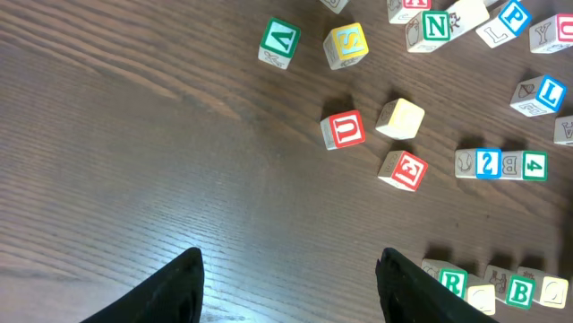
- Looking at the yellow-faced cube near (400, 117), how wide is it?
A. 1 centimetre
B. 4 centimetres
C. 2 centimetres
- B
- How far away does the yellow block near (349, 37) sit from the point where this was shot?
A. 27 centimetres
B. 12 centimetres
C. 18 centimetres
- A
- Is the yellow block near (349, 37) more than 5 centimetres wide, edge to edge?
A. No
B. Yes
- A
